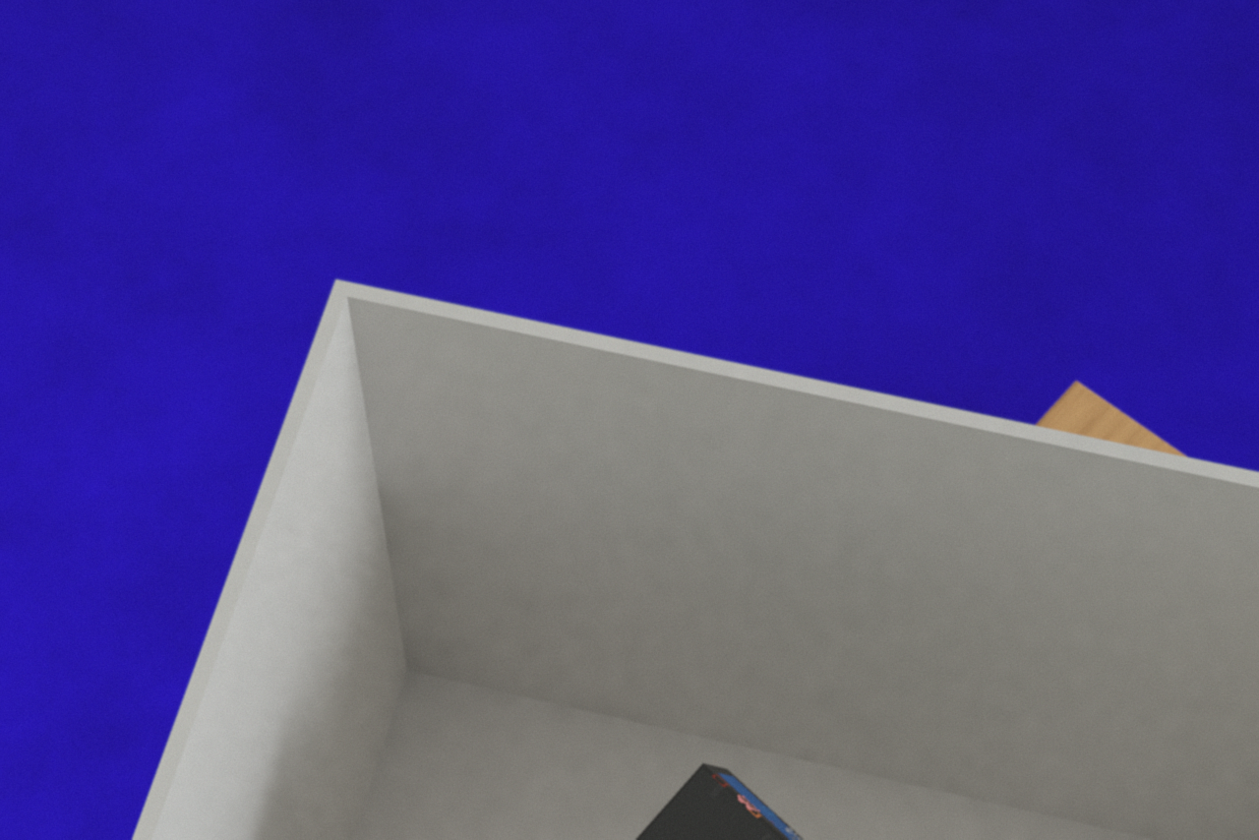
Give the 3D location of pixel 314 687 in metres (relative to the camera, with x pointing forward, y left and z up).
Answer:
(0.734, 0.086, -0.073)

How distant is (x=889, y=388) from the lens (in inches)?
36.28

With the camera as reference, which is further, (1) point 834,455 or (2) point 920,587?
(2) point 920,587

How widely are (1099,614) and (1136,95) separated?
320mm

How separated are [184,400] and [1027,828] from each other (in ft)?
1.039

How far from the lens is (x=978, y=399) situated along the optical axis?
0.919 m

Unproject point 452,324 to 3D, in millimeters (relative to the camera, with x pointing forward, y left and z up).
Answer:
(676, 44, 24)

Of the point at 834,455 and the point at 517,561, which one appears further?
the point at 517,561

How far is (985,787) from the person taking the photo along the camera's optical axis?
83.2 centimetres

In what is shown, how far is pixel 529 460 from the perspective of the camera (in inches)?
28.59

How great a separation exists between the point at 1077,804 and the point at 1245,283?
8.57 inches

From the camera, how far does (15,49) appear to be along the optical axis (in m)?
0.996

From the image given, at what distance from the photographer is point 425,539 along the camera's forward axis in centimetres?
78.1

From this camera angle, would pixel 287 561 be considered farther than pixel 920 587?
No

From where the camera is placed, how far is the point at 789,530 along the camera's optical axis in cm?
72.4

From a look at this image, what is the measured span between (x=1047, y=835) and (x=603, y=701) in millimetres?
144

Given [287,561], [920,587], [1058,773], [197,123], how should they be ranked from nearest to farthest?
[287,561] → [920,587] → [1058,773] → [197,123]

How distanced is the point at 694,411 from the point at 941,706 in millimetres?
158

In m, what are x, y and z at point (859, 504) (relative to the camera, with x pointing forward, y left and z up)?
(0.703, -0.060, -0.022)

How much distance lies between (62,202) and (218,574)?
164 mm

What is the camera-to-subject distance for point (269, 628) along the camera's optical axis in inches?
26.35

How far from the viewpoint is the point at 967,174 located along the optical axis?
968mm

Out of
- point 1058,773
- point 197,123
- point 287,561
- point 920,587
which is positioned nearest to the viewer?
point 287,561
